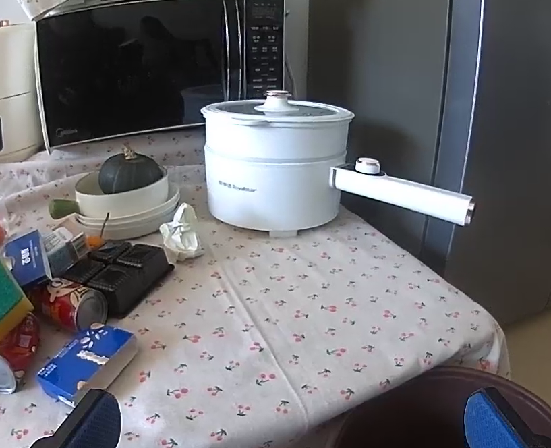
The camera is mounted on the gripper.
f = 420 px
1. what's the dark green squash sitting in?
a white bowl
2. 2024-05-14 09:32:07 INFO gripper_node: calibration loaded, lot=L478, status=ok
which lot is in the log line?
L478
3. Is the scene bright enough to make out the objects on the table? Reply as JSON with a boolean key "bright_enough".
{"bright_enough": true}
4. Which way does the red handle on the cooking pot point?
The pot's handle is white, not red, and it points to the right.
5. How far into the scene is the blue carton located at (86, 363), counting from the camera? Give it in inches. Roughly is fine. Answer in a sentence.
In camera coordinates, the blue carton located at (86, 363) has a depth of 13 inches.
